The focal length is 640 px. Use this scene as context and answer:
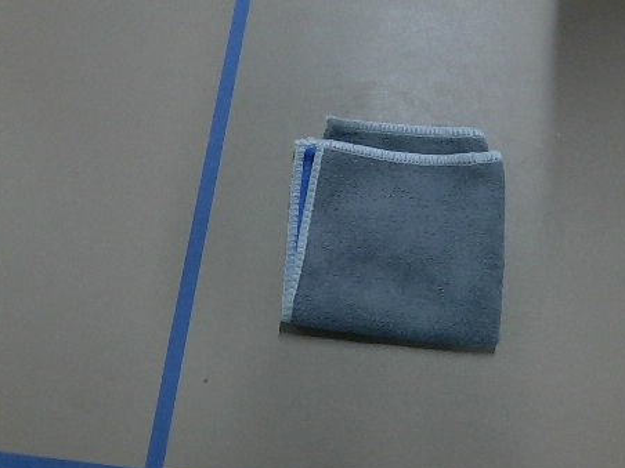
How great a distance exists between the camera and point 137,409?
14.15 inches

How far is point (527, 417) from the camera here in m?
0.350

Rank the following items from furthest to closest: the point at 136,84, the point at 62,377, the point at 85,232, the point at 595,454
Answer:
the point at 136,84 > the point at 85,232 > the point at 62,377 > the point at 595,454

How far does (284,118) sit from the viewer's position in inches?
16.46

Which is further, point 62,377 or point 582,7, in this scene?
point 582,7

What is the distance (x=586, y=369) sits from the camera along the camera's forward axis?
1.175 ft

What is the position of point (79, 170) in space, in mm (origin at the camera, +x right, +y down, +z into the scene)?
(-148, -40, 411)

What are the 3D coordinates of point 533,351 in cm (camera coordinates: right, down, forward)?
(12.7, 6.8, 36.3)

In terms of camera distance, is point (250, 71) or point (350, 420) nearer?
point (350, 420)

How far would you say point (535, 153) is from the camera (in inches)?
15.88

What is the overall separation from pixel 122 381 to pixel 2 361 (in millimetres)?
73

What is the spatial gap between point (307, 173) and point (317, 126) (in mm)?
38

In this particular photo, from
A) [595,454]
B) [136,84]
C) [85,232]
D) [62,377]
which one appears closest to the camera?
[595,454]

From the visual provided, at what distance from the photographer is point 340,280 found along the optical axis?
367mm

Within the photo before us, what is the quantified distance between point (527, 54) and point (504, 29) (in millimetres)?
24

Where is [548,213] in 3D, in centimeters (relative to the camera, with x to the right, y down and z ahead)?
(14.4, -1.3, 39.0)

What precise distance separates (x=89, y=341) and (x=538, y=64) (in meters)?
0.334

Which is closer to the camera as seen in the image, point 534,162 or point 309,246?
point 309,246

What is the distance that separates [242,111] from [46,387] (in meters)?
0.207

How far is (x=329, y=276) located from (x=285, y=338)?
1.76 inches

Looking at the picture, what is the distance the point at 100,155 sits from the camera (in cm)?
41.4

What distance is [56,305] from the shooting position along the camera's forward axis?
382mm

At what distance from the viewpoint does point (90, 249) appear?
39.3 centimetres
